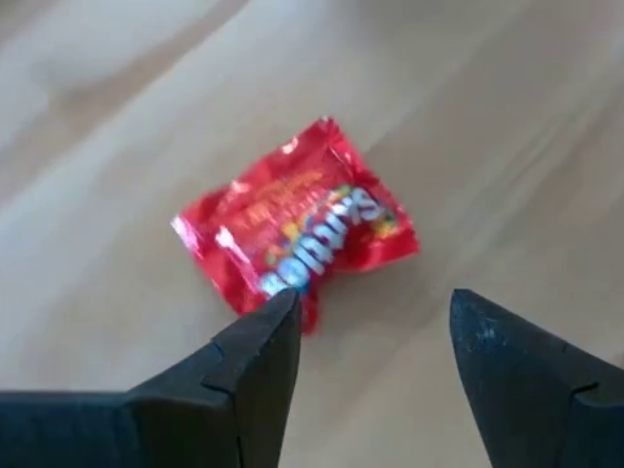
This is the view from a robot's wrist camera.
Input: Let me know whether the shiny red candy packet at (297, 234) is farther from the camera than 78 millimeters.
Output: yes
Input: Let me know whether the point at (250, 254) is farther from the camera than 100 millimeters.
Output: yes
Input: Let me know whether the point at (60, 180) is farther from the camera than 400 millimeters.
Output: no
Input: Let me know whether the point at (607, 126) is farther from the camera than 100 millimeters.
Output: yes
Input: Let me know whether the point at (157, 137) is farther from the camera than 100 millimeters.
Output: yes
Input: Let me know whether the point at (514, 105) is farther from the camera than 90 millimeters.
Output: yes
